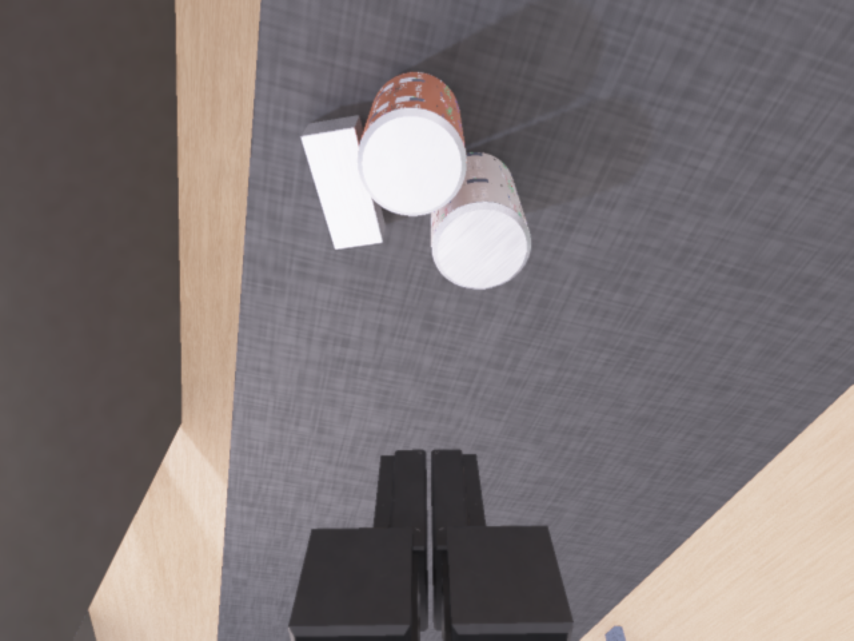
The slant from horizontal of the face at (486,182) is 90°.
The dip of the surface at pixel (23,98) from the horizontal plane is 90°.
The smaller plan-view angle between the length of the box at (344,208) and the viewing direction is 10°.
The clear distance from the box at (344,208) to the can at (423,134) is 0.01 m.
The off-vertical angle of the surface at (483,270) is 90°.
